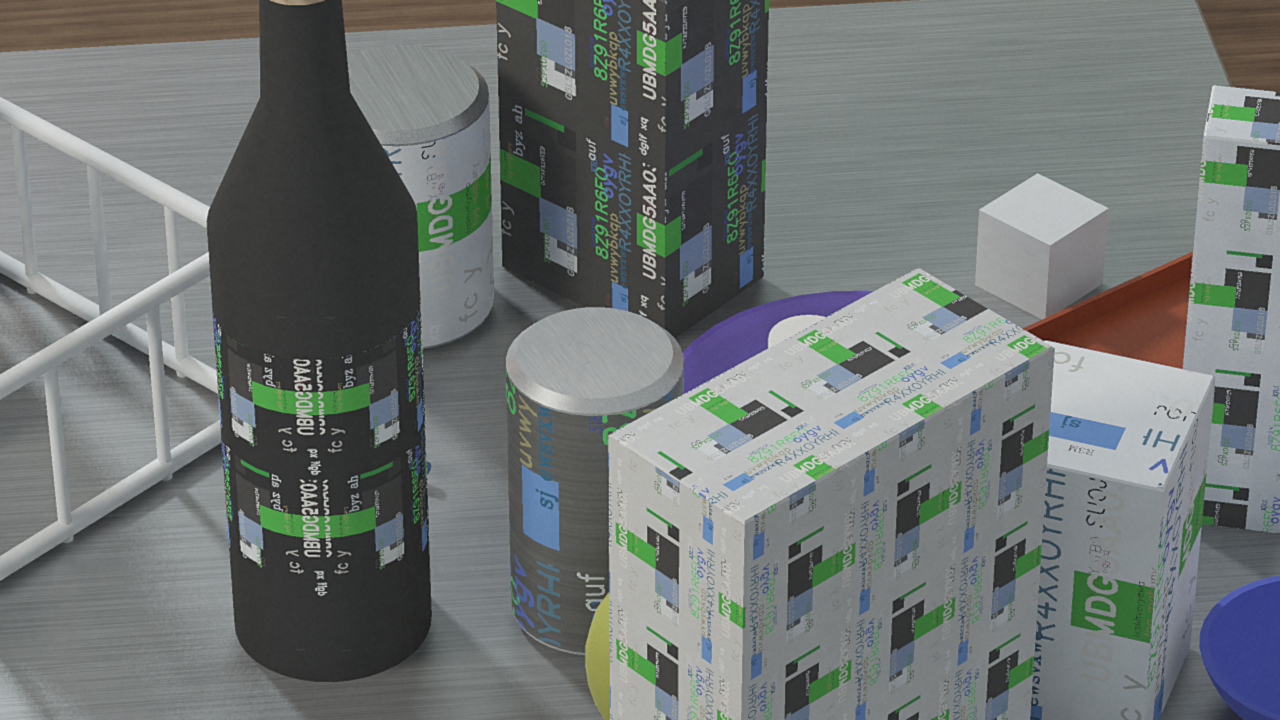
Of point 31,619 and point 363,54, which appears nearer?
point 31,619

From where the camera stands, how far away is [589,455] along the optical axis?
5.281 ft

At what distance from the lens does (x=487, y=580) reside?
1.71 metres

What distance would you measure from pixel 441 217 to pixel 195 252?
0.490 ft

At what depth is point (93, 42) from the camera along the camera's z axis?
141.12 inches

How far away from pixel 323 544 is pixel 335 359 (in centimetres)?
8.4

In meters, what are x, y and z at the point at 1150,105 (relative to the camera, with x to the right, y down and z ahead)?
(0.231, -0.115, 1.989)

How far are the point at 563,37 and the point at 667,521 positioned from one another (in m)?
0.40

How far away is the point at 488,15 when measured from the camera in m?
3.62

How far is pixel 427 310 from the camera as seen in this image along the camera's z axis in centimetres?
181.7

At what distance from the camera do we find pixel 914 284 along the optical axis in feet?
4.96

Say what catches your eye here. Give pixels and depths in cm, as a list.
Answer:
- can (566,456): 161.2 cm

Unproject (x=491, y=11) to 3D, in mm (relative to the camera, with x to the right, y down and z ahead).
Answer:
(-123, -288, 3624)

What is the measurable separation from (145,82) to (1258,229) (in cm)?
58.4

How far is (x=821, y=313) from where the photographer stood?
1.82 metres

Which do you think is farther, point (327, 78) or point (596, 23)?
point (596, 23)

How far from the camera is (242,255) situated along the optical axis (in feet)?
5.10

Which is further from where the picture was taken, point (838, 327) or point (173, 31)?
point (173, 31)
